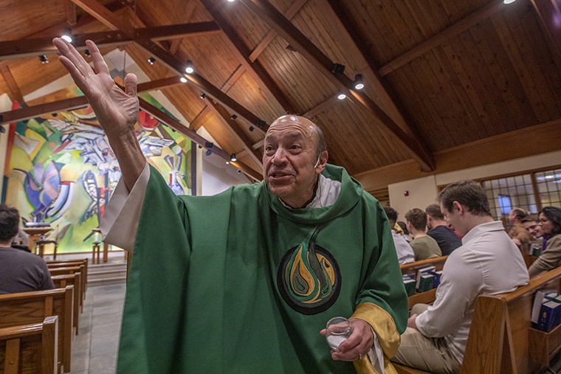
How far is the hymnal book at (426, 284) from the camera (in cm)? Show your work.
Edge pixels: (426, 273), (426, 291)
Real size ≈ 12.7 cm
Size in the image = 291 - 273 = 18 px
Focal length ≈ 300 px
Depth = focal length · real size / size in the image = 300 · 12.7 / 18 = 211.7 cm
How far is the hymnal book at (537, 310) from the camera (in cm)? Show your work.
Edge pixels: (546, 289), (546, 331)
Real size ≈ 20.1 cm
Size in the image = 331 - 289 = 42 px
Depth = focal length · real size / size in the image = 300 · 20.1 / 42 = 143.6 cm
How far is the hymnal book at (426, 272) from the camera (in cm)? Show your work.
Edge pixels: (430, 265), (430, 288)
Real size ≈ 16.3 cm
Size in the image = 288 - 265 = 23 px
Depth = focal length · real size / size in the image = 300 · 16.3 / 23 = 212.6 cm
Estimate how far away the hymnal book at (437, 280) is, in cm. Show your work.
Edge pixels: (438, 270), (436, 288)
Real size ≈ 12.7 cm
Size in the image = √((438 - 436)² + (288 - 270)²) = 18 px
Depth = focal length · real size / size in the image = 300 · 12.7 / 18 = 211.7 cm
